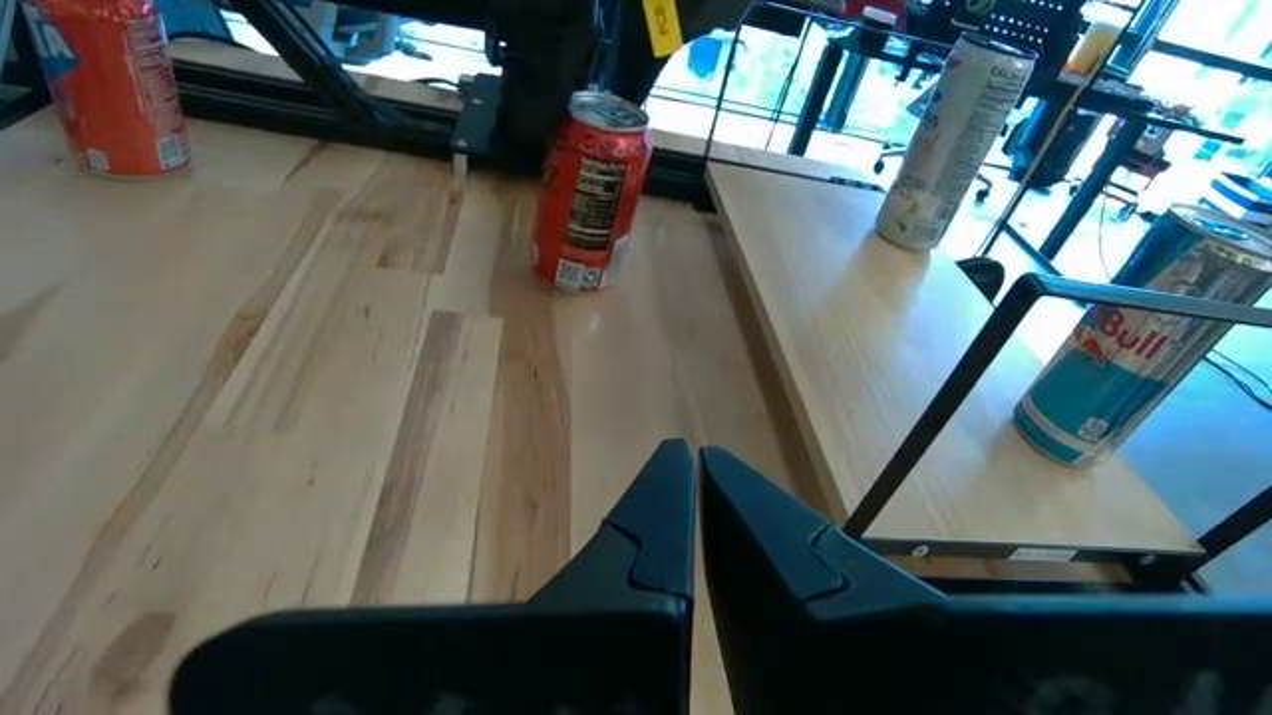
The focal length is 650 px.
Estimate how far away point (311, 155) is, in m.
0.524
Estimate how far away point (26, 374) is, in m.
0.299
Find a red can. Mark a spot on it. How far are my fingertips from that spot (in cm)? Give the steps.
Where the fingertips would meet: pixel (710, 469), depth ≈ 10.9 cm
Red can: pixel (599, 157), depth ≈ 38.7 cm
Ahead = object depth − fingertip depth = 38.7 − 10.9 = 27.8 cm
Right of the fingertips ≈ -4.0 cm
Down from the fingertips ≈ -13.9 cm
Total distance = √(ahead² + right² + down²) = √(27.8² + (-4.0)² + (-13.9)²) = 31.3 cm
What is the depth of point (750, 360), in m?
0.439
